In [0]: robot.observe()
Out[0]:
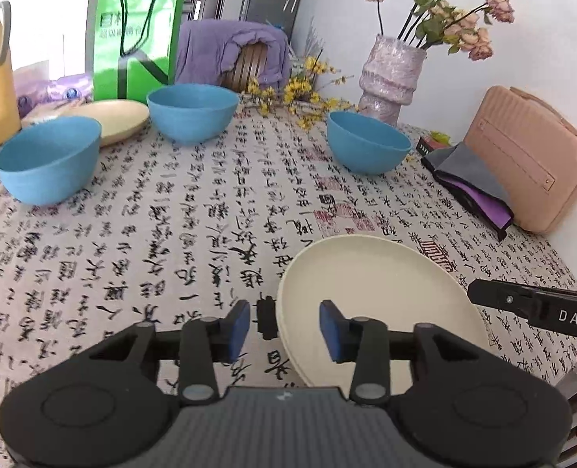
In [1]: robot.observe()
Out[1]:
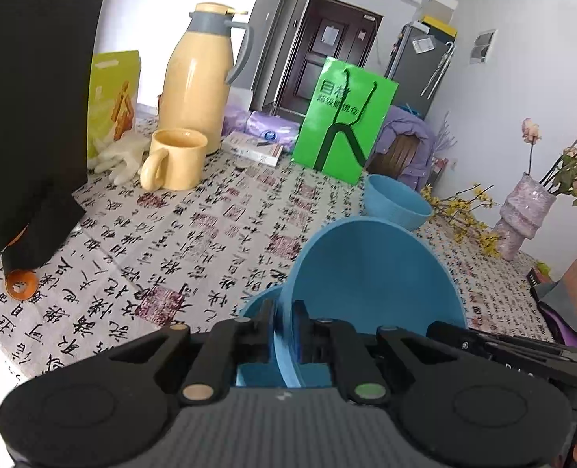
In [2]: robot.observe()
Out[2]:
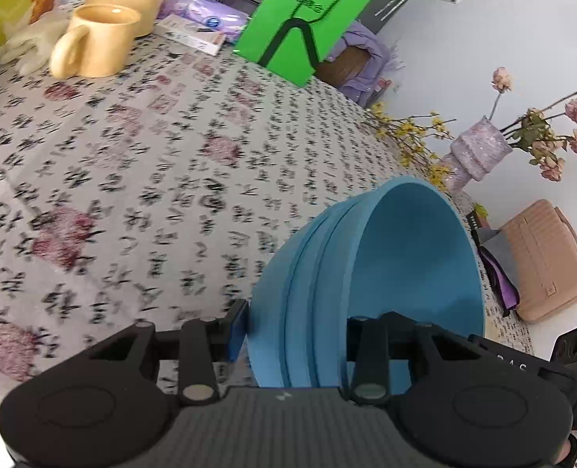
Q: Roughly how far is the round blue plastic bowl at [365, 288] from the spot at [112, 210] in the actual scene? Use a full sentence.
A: The round blue plastic bowl at [365, 288] and the spot at [112, 210] sit about 20.2 centimetres from each other.
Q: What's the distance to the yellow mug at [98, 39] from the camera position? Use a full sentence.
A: From where the picture was taken, the yellow mug at [98, 39] is about 22.3 centimetres away.
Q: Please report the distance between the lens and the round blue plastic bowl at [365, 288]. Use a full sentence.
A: The round blue plastic bowl at [365, 288] is at a depth of 20.5 centimetres.
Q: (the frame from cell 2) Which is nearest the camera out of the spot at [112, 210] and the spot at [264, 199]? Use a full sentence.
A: Checking the spot at [112, 210] against the spot at [264, 199], the one with less depth is the spot at [112, 210].
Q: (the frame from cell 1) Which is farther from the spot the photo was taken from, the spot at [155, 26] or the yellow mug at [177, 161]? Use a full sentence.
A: Of the spot at [155, 26] and the yellow mug at [177, 161], the more distant from the viewpoint is the spot at [155, 26].
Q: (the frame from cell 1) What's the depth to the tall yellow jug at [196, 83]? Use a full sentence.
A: From the look of it, the tall yellow jug at [196, 83] is 47.0 centimetres from the camera.
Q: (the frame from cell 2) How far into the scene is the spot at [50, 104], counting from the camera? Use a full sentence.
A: From where the picture was taken, the spot at [50, 104] is about 20.8 centimetres away.
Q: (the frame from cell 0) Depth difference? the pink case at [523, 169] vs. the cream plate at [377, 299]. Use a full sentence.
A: Measured from the camera, the pink case at [523, 169] sits behind the cream plate at [377, 299] by 18.5 centimetres.
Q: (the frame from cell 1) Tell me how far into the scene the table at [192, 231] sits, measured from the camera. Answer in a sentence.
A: The distance between the camera and the table at [192, 231] comes out to 37.7 centimetres.
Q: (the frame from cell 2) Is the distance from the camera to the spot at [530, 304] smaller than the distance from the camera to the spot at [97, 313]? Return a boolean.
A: false
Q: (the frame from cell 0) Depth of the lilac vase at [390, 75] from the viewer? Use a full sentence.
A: The lilac vase at [390, 75] appears at a camera distance of 55.1 centimetres.
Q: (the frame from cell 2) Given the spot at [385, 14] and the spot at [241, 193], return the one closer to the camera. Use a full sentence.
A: Comparing the spot at [385, 14] with the spot at [241, 193], the nearer to the camera is the spot at [241, 193].
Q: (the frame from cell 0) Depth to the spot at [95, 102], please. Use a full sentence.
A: Looking through the camera, the spot at [95, 102] is about 44.1 centimetres away.
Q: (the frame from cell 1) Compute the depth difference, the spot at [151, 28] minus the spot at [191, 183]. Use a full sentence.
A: The spot at [151, 28] sits deeper in the scene than the spot at [191, 183], by 182.3 centimetres.
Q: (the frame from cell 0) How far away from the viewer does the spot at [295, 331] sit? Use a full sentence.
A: The range from the camera to the spot at [295, 331] is 21.0 centimetres.
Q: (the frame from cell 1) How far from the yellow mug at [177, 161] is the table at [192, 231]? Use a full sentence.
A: The Euclidean distance from the table at [192, 231] to the yellow mug at [177, 161] measures 11.8 centimetres.
